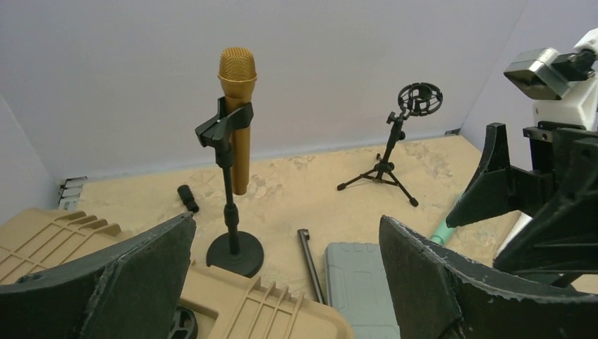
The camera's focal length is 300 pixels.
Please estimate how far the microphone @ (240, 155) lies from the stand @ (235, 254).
22.6 centimetres
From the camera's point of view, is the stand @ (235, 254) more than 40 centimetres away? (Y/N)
Y
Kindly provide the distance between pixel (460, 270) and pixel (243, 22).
63.9 centimetres
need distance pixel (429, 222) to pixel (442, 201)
9.1 centimetres
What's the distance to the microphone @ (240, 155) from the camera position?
44.9 centimetres
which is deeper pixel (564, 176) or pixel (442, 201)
Pixel (442, 201)
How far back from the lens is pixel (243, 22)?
60.7 centimetres
